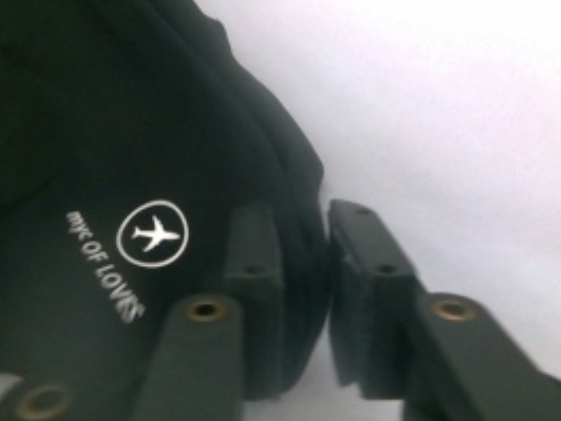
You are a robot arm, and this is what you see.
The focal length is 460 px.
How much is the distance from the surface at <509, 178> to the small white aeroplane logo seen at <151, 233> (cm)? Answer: approx. 13.3 centimeters
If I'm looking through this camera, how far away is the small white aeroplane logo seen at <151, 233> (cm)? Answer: approx. 13.2 centimeters
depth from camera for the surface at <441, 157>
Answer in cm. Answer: approx. 18.7 centimeters
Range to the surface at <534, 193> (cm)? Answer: approx. 17.3 centimeters
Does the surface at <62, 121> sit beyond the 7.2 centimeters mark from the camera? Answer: yes
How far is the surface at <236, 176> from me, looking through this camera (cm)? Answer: approx. 13.0 centimeters
